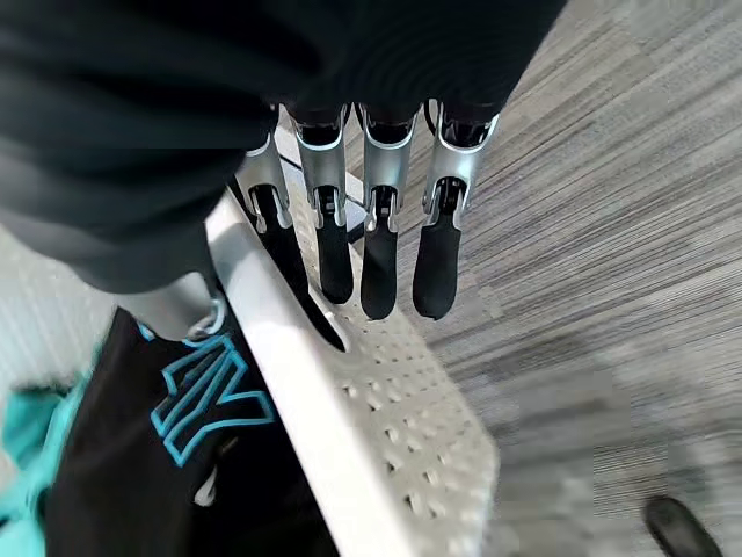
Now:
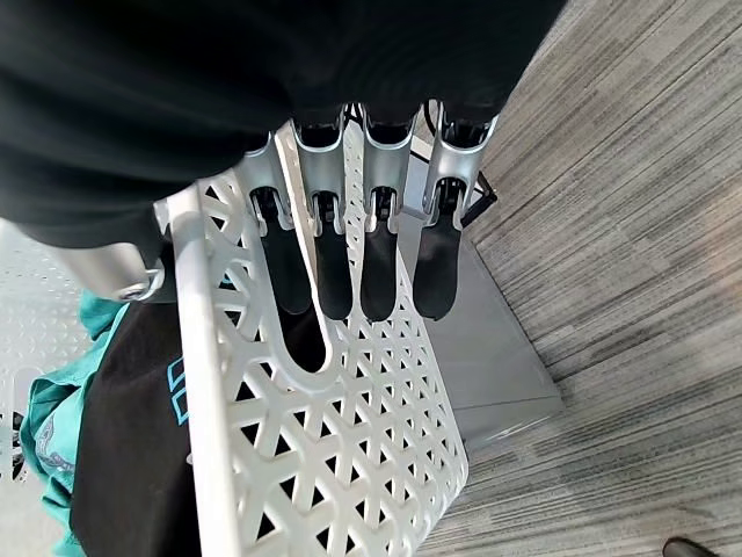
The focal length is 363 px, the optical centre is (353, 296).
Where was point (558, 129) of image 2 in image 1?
hidden
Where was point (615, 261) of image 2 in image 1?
[466, 292]
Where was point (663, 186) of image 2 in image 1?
[517, 231]
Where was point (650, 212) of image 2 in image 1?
[502, 253]
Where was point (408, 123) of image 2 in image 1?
on the gripper
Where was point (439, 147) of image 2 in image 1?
on the gripper
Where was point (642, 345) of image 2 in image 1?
[470, 372]
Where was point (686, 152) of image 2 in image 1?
[542, 204]
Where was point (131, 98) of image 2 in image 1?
on the gripper
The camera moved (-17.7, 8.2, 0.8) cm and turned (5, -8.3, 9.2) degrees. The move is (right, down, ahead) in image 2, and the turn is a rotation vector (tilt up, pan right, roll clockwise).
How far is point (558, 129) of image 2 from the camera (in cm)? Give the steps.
Same point in image 1: hidden, so can't triangulate
Estimated depth: about 87.9 cm
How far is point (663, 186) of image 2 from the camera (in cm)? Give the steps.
Same point in image 1: (517, 231)
Lens distortion: small
Without the rotation = (517, 231) rotated by (-5, 8.3, -9.2) degrees = (571, 228)
Shift in x = 571 - 663 = -92 px
Pixels from centre = 571 - 353 = 218 px
Depth = (focal length * move right - pixels from centre * move ahead) / shift = (363 * (-17.7) - 218 * 0.8) / (-92) = (-6425.1 - 174.4) / (-92) = -6599.5 / (-92) = 71.7 cm
